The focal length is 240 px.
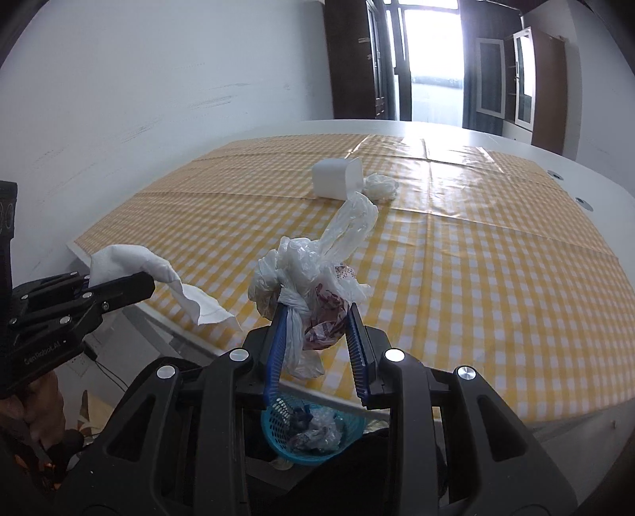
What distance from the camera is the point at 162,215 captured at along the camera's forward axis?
419 mm

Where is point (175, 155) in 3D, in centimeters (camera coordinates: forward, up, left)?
(82.1, 39.2, 57.0)

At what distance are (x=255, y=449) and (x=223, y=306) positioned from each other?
538 millimetres

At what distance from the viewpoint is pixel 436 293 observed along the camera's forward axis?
0.20 m

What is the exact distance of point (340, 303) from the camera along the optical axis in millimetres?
110

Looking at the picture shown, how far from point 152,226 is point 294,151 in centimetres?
42.4

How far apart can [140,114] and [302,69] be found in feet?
4.72

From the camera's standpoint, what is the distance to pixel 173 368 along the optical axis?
2.55 inches

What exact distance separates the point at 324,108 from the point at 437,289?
233.5 cm

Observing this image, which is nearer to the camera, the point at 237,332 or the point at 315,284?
the point at 315,284

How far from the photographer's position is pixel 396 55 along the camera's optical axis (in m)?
2.35

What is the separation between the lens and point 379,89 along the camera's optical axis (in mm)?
2146

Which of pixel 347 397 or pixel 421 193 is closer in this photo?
pixel 347 397

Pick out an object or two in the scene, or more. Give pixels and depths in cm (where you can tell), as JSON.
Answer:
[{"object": "towel", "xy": [167, 278], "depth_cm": 13.1}, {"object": "blue mesh basket", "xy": [278, 421]}, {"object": "knotted white plastic bag", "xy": [310, 278], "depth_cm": 11.7}]

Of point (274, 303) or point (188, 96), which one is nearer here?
point (274, 303)

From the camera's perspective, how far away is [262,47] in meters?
1.07

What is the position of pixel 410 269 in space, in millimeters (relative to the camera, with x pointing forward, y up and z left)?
(233, -18, -96)

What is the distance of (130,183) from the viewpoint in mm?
664
